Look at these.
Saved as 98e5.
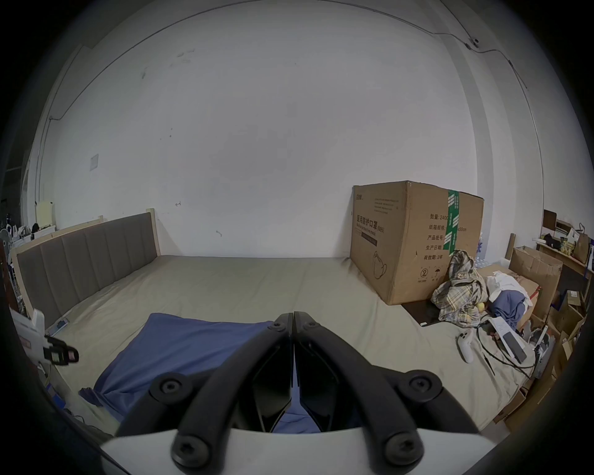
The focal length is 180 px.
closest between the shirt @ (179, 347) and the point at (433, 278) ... the shirt @ (179, 347)
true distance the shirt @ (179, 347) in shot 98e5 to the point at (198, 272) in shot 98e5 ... 57 cm
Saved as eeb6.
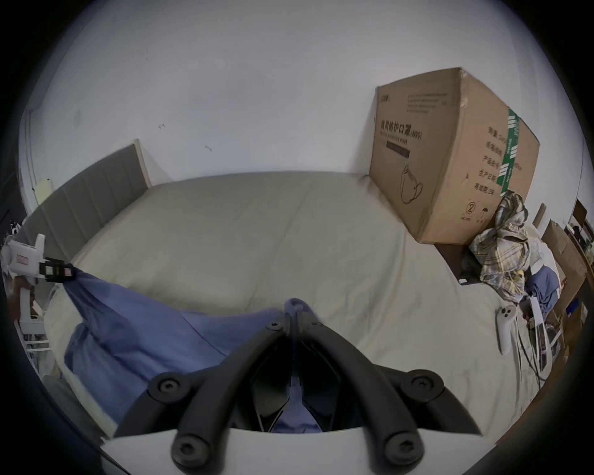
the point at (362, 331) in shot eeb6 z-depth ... 26 cm
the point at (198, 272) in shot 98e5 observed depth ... 90 cm
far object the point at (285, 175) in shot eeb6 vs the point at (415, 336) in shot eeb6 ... the point at (285, 175) in shot eeb6
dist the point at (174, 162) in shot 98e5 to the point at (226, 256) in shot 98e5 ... 82 cm
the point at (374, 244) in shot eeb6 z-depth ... 44 cm
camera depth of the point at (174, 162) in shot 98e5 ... 102 cm
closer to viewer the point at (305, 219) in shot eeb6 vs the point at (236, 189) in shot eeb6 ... the point at (305, 219) in shot eeb6
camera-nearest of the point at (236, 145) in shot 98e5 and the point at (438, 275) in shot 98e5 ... the point at (438, 275) in shot 98e5
